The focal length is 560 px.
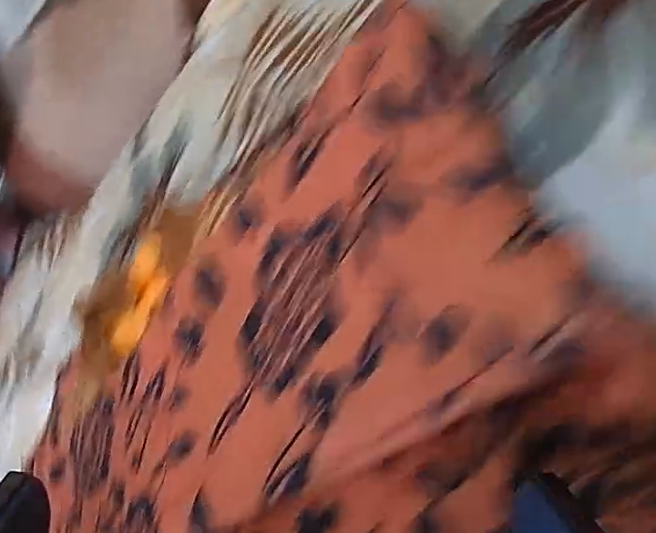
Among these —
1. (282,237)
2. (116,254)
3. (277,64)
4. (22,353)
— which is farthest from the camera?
(22,353)

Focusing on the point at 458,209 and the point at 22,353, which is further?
the point at 22,353

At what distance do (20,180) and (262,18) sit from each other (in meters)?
0.368

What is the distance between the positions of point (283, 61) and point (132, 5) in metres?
0.211

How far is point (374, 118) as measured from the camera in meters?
0.218

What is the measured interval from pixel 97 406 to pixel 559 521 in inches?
11.53

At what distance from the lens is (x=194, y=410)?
236 mm

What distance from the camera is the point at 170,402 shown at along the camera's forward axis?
0.252 m

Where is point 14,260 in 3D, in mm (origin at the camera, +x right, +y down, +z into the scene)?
(-373, -13, 599)

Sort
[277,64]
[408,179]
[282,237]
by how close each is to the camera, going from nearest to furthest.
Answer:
1. [408,179]
2. [282,237]
3. [277,64]

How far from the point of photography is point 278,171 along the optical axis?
0.835 ft

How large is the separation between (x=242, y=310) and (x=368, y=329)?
0.073 metres

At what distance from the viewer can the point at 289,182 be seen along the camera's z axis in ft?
0.803

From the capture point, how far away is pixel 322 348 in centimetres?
19.2

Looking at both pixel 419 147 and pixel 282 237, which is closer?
pixel 419 147

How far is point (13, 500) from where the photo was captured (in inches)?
3.43

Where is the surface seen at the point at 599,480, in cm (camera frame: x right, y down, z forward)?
(6.5, 4.9, 11.5)

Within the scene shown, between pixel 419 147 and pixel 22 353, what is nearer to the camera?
pixel 419 147

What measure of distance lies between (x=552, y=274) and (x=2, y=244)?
0.634 m

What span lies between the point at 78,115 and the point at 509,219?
1.613 ft

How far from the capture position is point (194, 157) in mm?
393

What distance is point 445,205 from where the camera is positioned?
0.581 ft

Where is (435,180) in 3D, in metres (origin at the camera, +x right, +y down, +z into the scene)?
(0.036, -0.029, 0.184)
